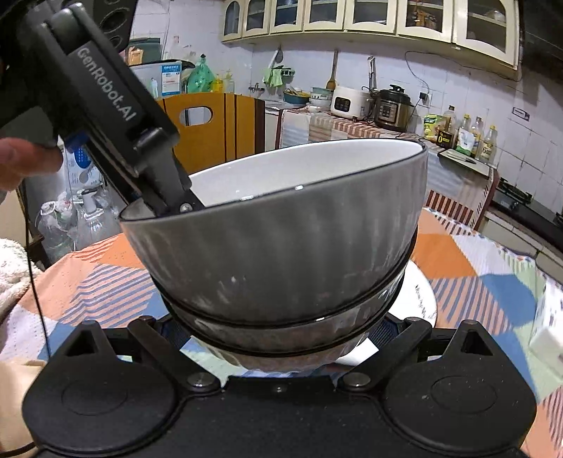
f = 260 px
Tell me how far it is between point (171, 56) and point (386, 67). In millimeters, please.
Taking depth into account, point (171, 56) and point (386, 67) are 1763 millimeters apart.
What is the direct line distance between point (487, 127) and point (430, 67) in millimeters?
Between point (487, 127) and point (430, 67), the distance is 509 millimeters.
At what distance from the camera does point (463, 209) appear in millimeters?
The estimated depth of point (463, 209) from the camera is 1039 millimeters.
In terms of distance from the camera, does point (487, 127) exceed point (171, 56)?
nope
